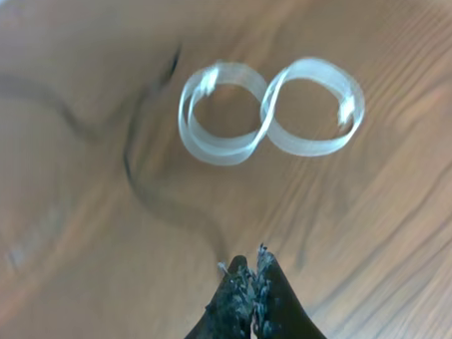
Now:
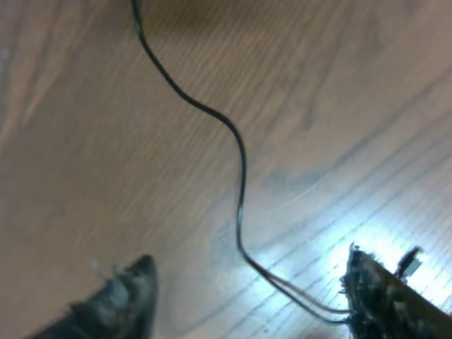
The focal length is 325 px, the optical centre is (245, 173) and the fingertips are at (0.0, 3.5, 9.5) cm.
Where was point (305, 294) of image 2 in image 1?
out of view
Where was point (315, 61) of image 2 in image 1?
[303, 216]
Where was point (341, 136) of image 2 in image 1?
[328, 275]
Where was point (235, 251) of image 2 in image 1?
out of view
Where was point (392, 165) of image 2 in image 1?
[373, 301]
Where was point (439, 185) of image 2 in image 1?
[417, 320]
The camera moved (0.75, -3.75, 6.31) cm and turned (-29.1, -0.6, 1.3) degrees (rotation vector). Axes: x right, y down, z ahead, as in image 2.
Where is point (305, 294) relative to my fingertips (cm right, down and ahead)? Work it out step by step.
In image 1: out of view, so can't triangulate
Depth ≈ 27.6 cm
Right of the camera ≈ 5.2 cm
Down from the camera ≈ 10.4 cm
From the fingertips = (right, down, depth) − fingertips = (5.2, 10.4, 27.6) − (0.0, 3.5, 9.5) = (5.2, 6.9, 18.1) cm
Between the fingers? no
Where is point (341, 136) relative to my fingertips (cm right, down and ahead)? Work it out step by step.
In image 1: (328, 275)
Lens distortion: small
Without the rotation = (328, 275) rotated by (29.1, 0.6, -1.3) degrees = (330, 104)
Disparity in y = 104 − 136 = -32 px
Pixels from centre = 104 − 173 = -69 px
Depth = (focal length × move down − pixels from centre × move ahead) / disparity = (325 × (-3.75) − (-69) × 6.31) / (-32) = (-1218.75 − (-435.39)) / (-32) = -783.36 / (-32) = 24.5 cm
Right of the camera = (x − centre x) × depth / focal length = (341 − 245) × 24.5 / 325 = 7.2 cm
Down from the camera = (y − centre y) × depth / focal length = (136 − 173) × 24.5 / 325 = -2.8 cm
From the fingertips = (right, down, depth) − fingertips = (7.2, -2.8, 24.5) − (0.0, 3.5, 9.5) = (7.2, -6.3, 15.0) cm
Between the fingers? no
